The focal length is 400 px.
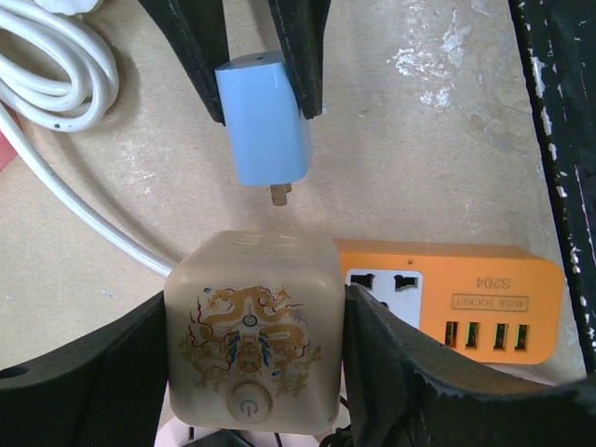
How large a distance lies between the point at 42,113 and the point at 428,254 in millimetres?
194

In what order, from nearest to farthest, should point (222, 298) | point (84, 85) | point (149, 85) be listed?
point (222, 298)
point (84, 85)
point (149, 85)

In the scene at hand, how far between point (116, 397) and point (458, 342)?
0.487 feet

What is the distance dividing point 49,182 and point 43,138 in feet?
0.090

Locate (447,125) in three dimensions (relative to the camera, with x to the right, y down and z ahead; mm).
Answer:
(74, -48, 199)

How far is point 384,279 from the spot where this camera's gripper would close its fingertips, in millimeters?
60

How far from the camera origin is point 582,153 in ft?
0.640

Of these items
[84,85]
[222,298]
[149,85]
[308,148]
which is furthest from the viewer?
[149,85]

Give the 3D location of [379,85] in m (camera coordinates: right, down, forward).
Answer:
(0.040, -0.068, 0.197)

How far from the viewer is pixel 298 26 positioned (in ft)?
0.380

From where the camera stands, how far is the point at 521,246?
20.5cm

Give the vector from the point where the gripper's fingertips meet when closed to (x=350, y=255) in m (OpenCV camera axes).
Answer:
(0.036, -0.011, 0.031)

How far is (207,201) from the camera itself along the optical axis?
209 millimetres

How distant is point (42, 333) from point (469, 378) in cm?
23.7

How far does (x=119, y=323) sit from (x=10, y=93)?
0.503 ft

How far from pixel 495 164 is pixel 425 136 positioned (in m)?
0.038

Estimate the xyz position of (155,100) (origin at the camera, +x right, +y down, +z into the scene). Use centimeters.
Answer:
(-7.3, -6.3, 20.2)

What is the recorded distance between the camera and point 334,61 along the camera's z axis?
197 millimetres

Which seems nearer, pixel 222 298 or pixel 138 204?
pixel 222 298

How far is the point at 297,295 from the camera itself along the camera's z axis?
117mm

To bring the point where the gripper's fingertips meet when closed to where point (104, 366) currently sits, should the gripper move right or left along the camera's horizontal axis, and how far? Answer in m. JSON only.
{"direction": "left", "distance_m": 0.028}

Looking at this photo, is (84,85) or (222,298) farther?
(84,85)

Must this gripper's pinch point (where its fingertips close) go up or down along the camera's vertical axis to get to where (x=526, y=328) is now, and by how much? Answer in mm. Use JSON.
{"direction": "down", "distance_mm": 22}

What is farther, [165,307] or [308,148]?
[308,148]

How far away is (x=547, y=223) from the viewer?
20.3 cm

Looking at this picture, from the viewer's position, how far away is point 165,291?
121 mm

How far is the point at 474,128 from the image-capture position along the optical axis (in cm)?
19.8
